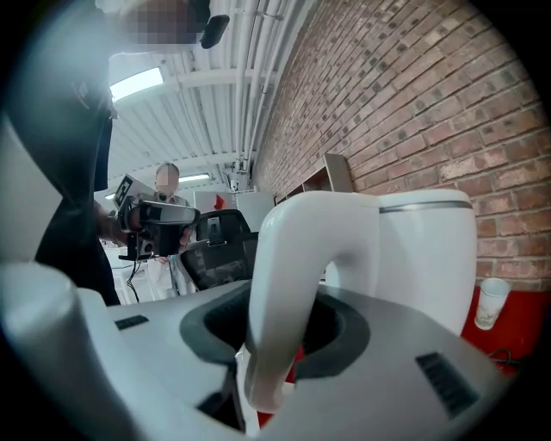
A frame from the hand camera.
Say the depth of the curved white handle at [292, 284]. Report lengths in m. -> 0.058 m
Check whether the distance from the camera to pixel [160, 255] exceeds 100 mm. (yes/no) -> yes
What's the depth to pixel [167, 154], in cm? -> 212.9 cm
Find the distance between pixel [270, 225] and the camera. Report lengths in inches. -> 2.5 in
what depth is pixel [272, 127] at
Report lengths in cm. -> 149.5 cm
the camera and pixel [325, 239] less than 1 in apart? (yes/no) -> no
